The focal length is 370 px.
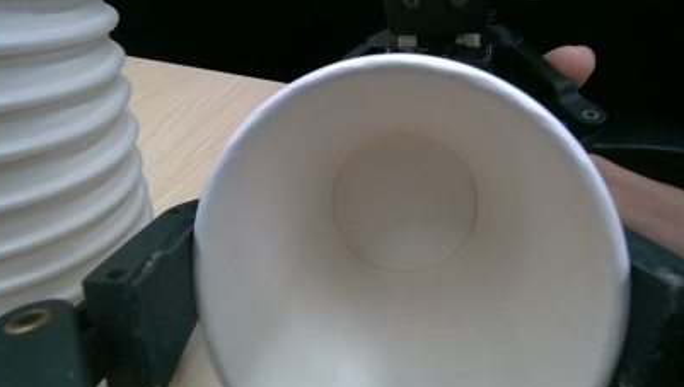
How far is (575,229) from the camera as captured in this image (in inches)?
2.80

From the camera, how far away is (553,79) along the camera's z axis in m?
0.14

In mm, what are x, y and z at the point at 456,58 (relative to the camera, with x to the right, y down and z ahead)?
(50, -59, 162)

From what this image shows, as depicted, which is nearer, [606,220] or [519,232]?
[606,220]

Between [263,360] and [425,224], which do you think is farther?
[425,224]

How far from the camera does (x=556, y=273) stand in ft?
0.25

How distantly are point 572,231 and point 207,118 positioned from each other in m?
0.39

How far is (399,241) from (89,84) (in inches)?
3.86

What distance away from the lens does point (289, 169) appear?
0.09 metres

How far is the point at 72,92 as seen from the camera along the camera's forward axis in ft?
0.30

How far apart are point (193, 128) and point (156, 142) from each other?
44 mm

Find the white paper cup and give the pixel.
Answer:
[405, 242]

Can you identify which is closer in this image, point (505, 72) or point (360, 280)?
point (360, 280)

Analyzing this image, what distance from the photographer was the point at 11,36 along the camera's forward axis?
0.257 ft

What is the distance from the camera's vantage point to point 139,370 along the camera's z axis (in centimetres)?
6.4

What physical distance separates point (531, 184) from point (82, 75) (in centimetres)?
11.4

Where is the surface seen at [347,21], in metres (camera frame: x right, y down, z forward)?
(0.008, -0.272, 0.581)

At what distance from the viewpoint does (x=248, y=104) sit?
1.454 feet
